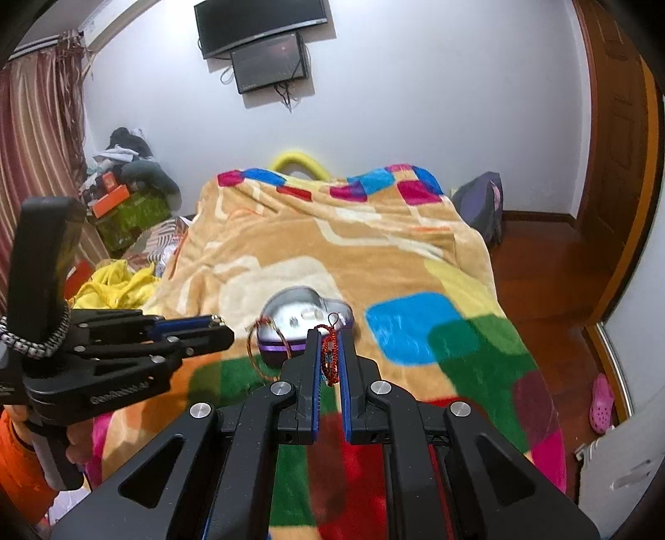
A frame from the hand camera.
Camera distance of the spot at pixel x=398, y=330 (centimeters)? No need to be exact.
26 centimeters from the camera.
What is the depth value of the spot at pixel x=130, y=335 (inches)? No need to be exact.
6 inches from the camera.
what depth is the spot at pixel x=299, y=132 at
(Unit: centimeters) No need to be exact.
Approximately 129 centimeters.
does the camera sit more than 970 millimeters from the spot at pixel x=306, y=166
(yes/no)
yes
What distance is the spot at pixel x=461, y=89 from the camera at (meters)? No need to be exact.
It's roughly 0.98 meters from the lens.
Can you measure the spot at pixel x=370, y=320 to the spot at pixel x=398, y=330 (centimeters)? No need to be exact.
Around 3 centimeters, point to point.
